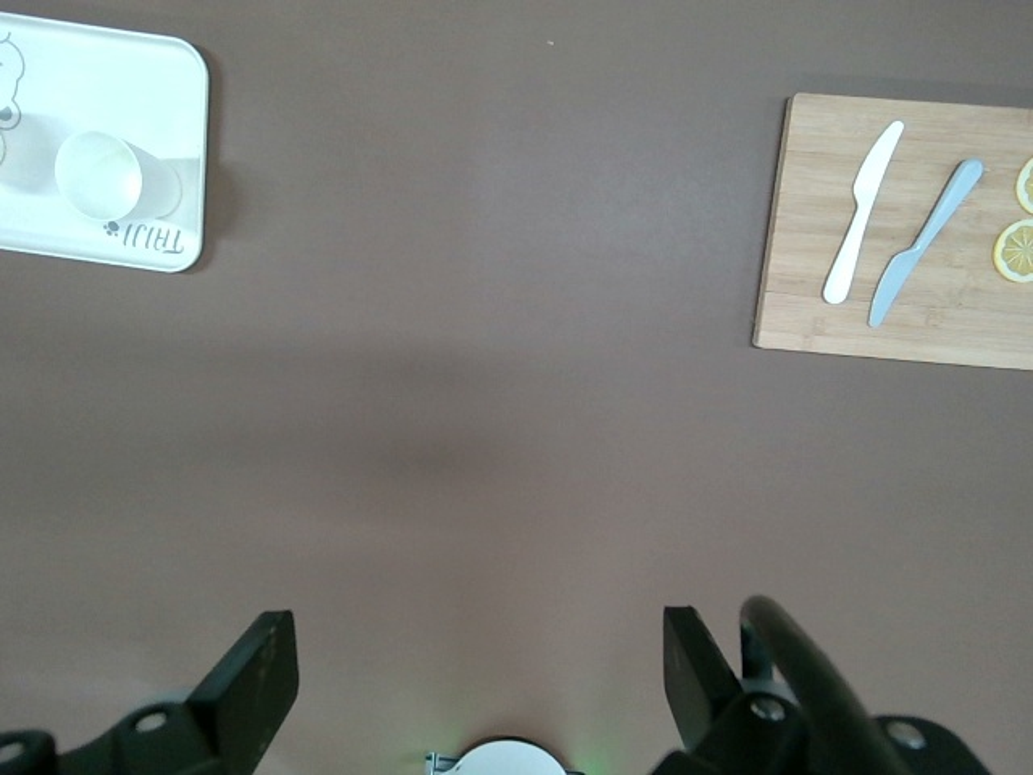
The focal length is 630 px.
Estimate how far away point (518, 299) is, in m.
0.630
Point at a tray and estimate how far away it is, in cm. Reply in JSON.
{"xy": [134, 87], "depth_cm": 59.9}
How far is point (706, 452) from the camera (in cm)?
65.4
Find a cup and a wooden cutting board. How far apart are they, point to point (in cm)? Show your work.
Cup: pixel (108, 178), depth ≈ 57.2 cm
Wooden cutting board: pixel (956, 314), depth ≈ 60.7 cm
Difference in the image plane ≈ 81.7 cm
Depth difference = 60.7 − 57.2 = 3.5 cm
Total distance = √(difference in the image plane² + depth difference²) = √(81.7² + 3.5²) = 81.8 cm
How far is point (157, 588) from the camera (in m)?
0.702
